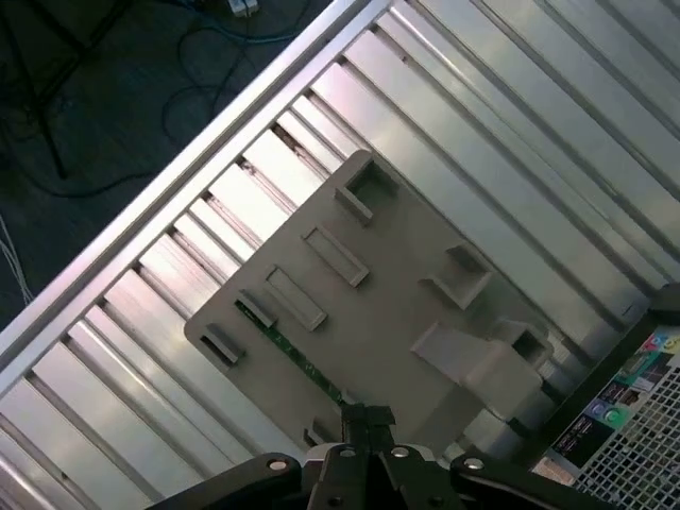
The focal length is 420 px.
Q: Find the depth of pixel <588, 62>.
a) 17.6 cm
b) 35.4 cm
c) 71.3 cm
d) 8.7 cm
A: b) 35.4 cm
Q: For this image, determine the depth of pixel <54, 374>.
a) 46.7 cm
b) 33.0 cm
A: b) 33.0 cm
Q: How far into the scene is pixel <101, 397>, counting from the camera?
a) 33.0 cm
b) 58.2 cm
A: a) 33.0 cm
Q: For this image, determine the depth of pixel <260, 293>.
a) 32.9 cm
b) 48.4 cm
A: a) 32.9 cm
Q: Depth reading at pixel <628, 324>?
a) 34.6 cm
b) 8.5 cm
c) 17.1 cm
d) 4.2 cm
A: a) 34.6 cm
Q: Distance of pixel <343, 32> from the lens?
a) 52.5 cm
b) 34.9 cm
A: b) 34.9 cm
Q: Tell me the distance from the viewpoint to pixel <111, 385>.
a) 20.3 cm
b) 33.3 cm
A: b) 33.3 cm
